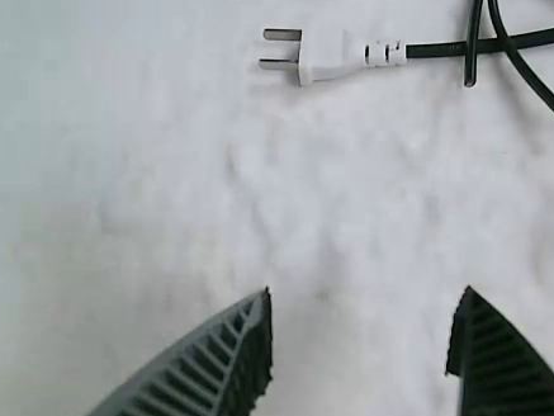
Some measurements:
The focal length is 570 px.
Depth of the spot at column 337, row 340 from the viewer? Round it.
Roughly 18 cm from the viewpoint.

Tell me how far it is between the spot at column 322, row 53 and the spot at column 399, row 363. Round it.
It comes to 11 cm.

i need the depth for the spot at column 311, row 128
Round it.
It's 21 cm away.

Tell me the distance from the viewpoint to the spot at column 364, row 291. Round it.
Maybe 18 cm.

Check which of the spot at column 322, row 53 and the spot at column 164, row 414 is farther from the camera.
The spot at column 322, row 53 is the more distant one.

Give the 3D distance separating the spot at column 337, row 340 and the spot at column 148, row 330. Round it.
Around 6 cm.

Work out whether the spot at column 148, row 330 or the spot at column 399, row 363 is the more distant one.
The spot at column 148, row 330, I'd say.

